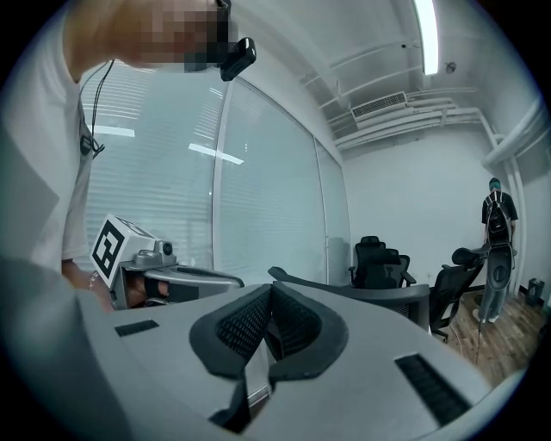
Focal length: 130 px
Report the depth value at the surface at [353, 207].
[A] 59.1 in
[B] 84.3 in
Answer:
[B] 84.3 in
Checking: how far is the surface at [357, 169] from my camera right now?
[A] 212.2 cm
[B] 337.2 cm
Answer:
[A] 212.2 cm
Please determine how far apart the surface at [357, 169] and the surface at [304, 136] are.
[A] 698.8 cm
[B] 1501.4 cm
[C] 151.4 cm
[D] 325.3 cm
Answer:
[C] 151.4 cm
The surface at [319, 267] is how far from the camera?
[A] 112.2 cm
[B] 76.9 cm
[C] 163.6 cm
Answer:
[A] 112.2 cm
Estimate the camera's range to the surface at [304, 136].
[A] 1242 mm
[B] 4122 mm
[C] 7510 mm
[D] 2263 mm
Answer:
[A] 1242 mm
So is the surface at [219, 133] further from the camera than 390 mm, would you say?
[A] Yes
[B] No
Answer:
[A] Yes
